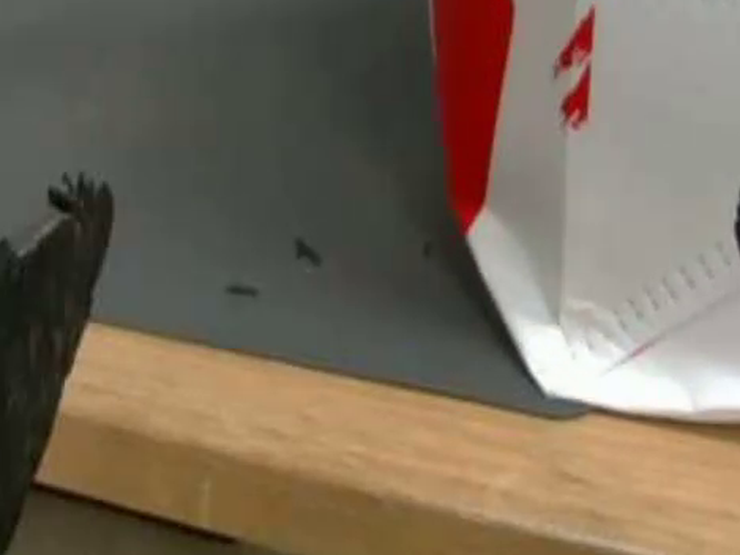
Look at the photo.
What is the distance between the camera and the mat near (5, 68)? Tell me briefly.
Answer:
Looks like 39.8 centimeters.
Could you figure out which of point (257, 108) and point (158, 432) is farther away? Answer in a sentence.
Answer:
Point (257, 108) is deeper.
Of point (248, 44) and point (658, 201), which one is farther from the camera? Answer in a sentence.
Answer:
The farther one is point (248, 44).
Please verify whether the lens is less than 10 centimeters from the counter near (496, 524).
Answer:
no
Depth-wise, how much farther is point (396, 147) than point (545, 265)? Tell me briefly.
Answer:
About 11.8 centimeters further away.
